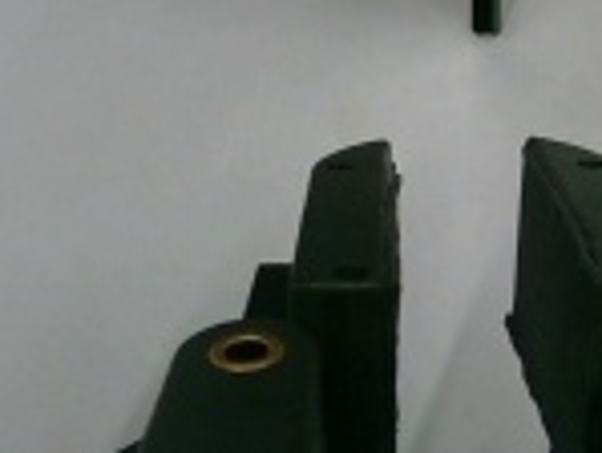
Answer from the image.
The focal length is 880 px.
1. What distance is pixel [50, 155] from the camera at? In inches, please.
Looks like 6.0 in.
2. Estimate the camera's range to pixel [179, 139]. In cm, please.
15.4 cm from the camera.
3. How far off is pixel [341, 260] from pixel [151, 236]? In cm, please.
~7.0 cm
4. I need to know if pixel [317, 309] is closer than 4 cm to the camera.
no
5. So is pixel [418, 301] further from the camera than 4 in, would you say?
yes
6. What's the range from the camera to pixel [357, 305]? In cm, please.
Its depth is about 7.8 cm.
